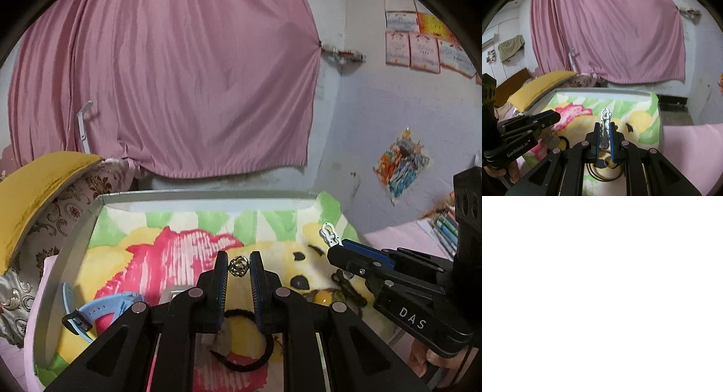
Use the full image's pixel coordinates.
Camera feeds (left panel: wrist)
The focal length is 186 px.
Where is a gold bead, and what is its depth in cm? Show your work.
Pixel: (238, 266)
Endpoints: (239, 255), (239, 277)
Size in the image = 277 - 255 = 22 px
Real size ~ 1.5 cm
Distance from the camera = focal length * real size / size in the image = 186 * 1.5 / 22 = 12.7 cm
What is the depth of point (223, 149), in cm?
118.6
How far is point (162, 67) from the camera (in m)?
0.79
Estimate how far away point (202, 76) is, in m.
0.88
